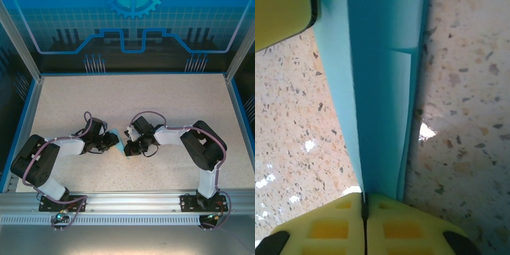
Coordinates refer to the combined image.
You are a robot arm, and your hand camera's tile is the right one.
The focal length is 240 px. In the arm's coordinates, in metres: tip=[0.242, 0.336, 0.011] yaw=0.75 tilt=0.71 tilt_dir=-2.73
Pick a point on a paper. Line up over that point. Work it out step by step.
Paper: pixel (379, 90)
Where the gripper would land: (372, 200)
Error right in the image ~ 0.009 m
Error up in the image ~ 0.046 m
Image right, in the arm's axes = (cos(yaw), sin(yaw)) = (cos(0.75), sin(0.75)) = (0.732, 0.682)
Image up, in the arm's axes = (-sin(yaw), cos(yaw)) = (-0.682, 0.732)
Move = error right * image right + error up * image up = 0.009 * (0.732, 0.682) + 0.046 * (-0.682, 0.732) = (-0.025, 0.040) m
Goal = tip + move = (0.242, 0.336) + (-0.025, 0.040) = (0.217, 0.376) m
Distance to move = sqrt((-0.025)**2 + 0.040**2) = 0.047 m
Lined up before the move (within 0.02 m)? 0.047 >= 0.02, so no
